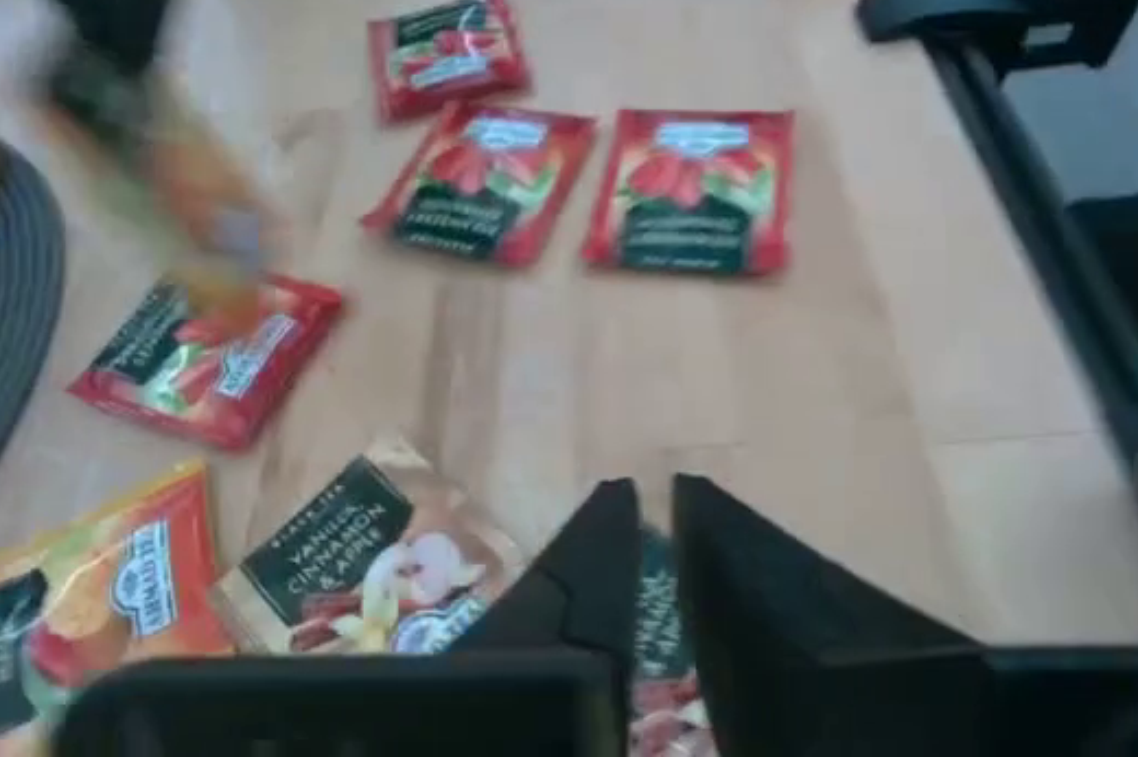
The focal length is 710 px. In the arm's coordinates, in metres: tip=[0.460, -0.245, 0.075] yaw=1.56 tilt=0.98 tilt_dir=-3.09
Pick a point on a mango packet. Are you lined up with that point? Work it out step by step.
Mango packet: pixel (84, 602)
Where the gripper would land if lowered vertically: (651, 629)
Gap right in the image ≈ -0.155 m
Gap up in the image ≈ 0.011 m
Image right, in the arm's axes = (cos(yaw), sin(yaw)) = (cos(1.56), sin(1.56)) = (0.011, 1.000)
Image up, in the arm's axes = (-sin(yaw), cos(yaw)) = (-1.000, 0.011)
Move = gap right × image right + gap up × image up = -0.155 × (0.011, 1.000) + 0.011 × (-1.000, 0.011) = (-0.013, -0.155) m
Goal = tip + move = (0.460, -0.245) + (-0.013, -0.155) = (0.447, -0.400) m
Distance to move = √((-0.013)² + (-0.155)²) = 0.156 m
Lined up (within 0.02 m)? 0.156 ≥ 0.02, so no
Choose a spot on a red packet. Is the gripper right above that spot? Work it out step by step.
Red packet: pixel (697, 180)
Where the gripper would land if lowered vertically: (651, 629)
Gap right in the image ≈ 0.023 m
Gap up in the image ≈ 0.143 m
Image right, in the arm's axes = (cos(yaw), sin(yaw)) = (cos(1.56), sin(1.56)) = (0.011, 1.000)
Image up, in the arm's axes = (-sin(yaw), cos(yaw)) = (-1.000, 0.011)
Move = gap right × image right + gap up × image up = 0.023 × (0.011, 1.000) + 0.143 × (-1.000, 0.011) = (-0.143, 0.025) m
Goal = tip + move = (0.460, -0.245) + (-0.143, 0.025) = (0.317, -0.220) m
Distance to move = √((-0.143)² + 0.025²) = 0.145 m
Lined up (within 0.02 m)? 0.145 ≥ 0.02, so no
